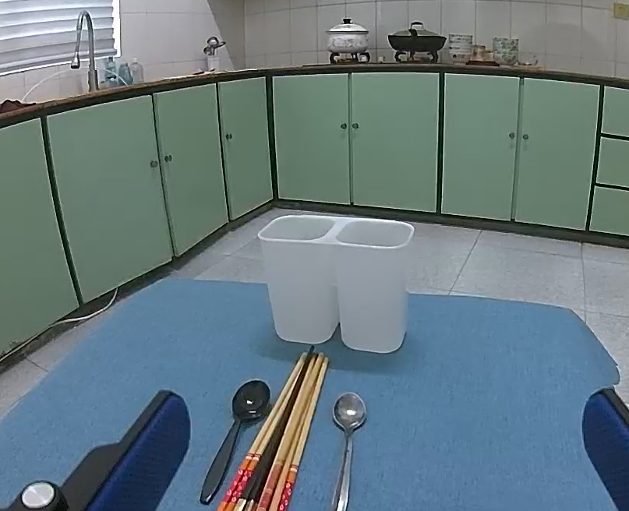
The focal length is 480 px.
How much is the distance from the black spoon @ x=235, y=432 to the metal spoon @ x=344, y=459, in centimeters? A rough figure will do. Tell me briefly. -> Straight-line distance, the black spoon @ x=235, y=432 to the metal spoon @ x=344, y=459: 10 centimeters.
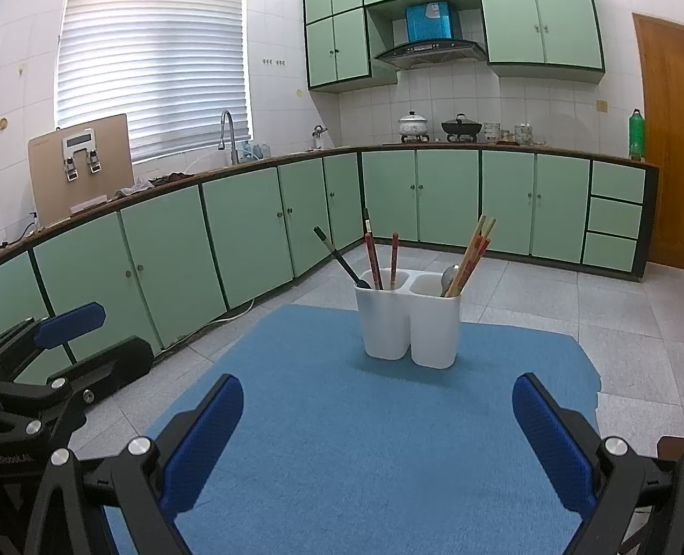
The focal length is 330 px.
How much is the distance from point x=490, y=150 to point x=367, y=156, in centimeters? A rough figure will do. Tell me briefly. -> Straight-line distance, point x=490, y=150 to point x=367, y=156: 93 centimeters.
